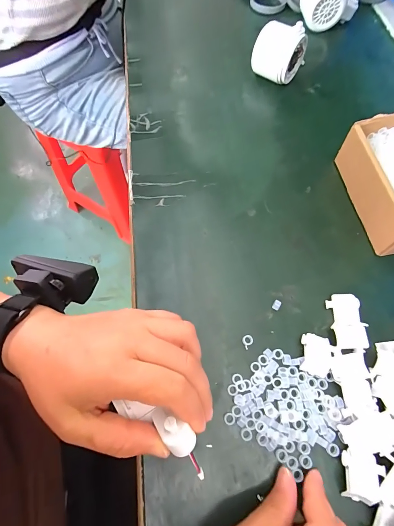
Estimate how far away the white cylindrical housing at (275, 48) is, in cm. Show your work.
Edges: (279, 21), (279, 84)
Real span ≈ 8.3 cm
Span in the image = 84 - 21 = 63 px
Focal length ≈ 290 px
Distance from the camera = focal length * real span / span in the image = 290 * 8.3 / 63 = 38.2 cm
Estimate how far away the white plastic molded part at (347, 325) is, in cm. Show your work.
Edges: (341, 294), (355, 350)
Real span ≈ 5.3 cm
Span in the image = sqrt((355 - 341)^2 + (350 - 294)^2) = 58 px
Distance from the camera = focal length * real span / span in the image = 290 * 5.3 / 58 = 26.5 cm
